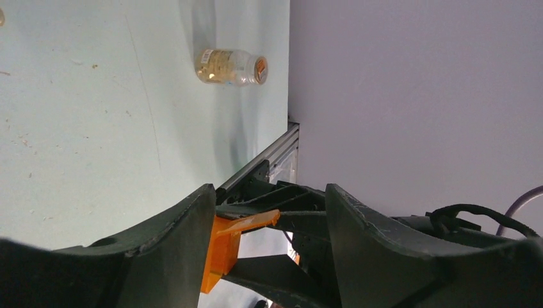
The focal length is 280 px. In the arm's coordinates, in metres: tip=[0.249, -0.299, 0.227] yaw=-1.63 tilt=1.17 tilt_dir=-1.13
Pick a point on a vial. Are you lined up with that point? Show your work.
Vial: pixel (225, 67)
Going straight down, the gripper lands at: (43, 132)
Gap right in the image ≈ 0.203 m
Gap up in the image ≈ 0.036 m
Image right, in the arm's axes = (cos(yaw), sin(yaw)) = (cos(-1.63), sin(-1.63)) = (-0.059, -0.998)
Image up, in the arm's axes = (-sin(yaw), cos(yaw)) = (0.998, -0.059)
Move = gap right × image right + gap up × image up = 0.203 × (-0.059, -0.998) + 0.036 × (0.998, -0.059) = (0.024, -0.205) m
Target = tip + move = (0.249, -0.299) + (0.024, -0.205) = (0.273, -0.504) m
Length of the move = √(0.024² + (-0.205)²) = 0.206 m
Lined up (within 0.02 m)? 0.206 ≥ 0.02, so no
